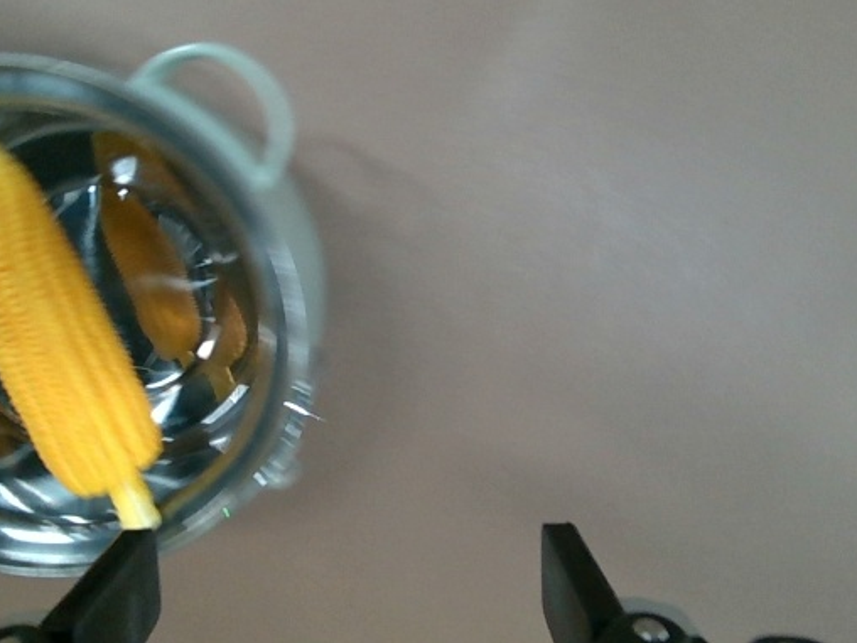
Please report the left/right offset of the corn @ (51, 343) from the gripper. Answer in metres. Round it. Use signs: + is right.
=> -0.13
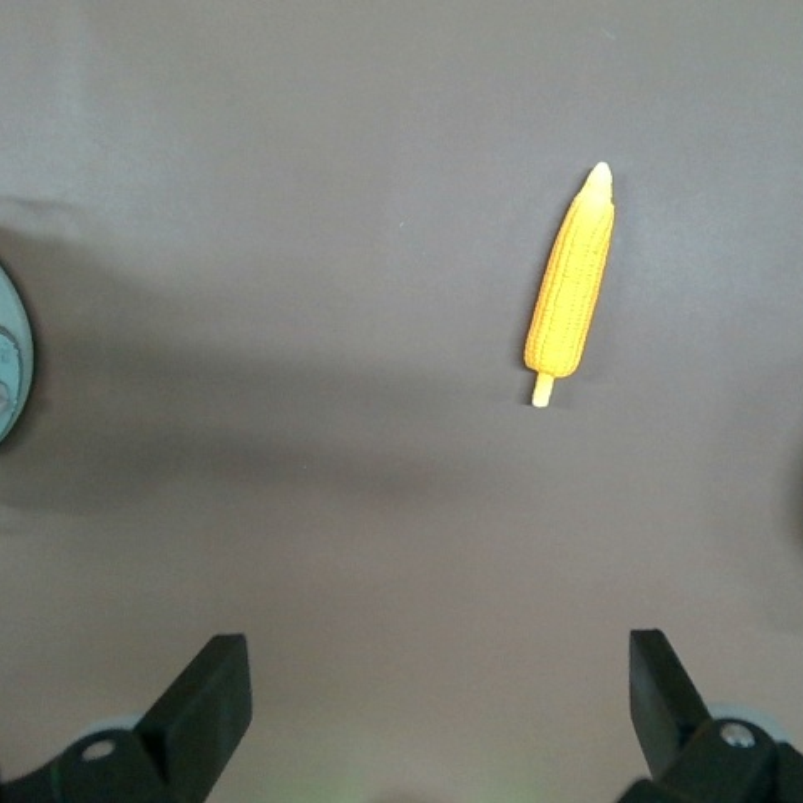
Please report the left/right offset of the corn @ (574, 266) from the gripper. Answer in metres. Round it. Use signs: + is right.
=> 0.09
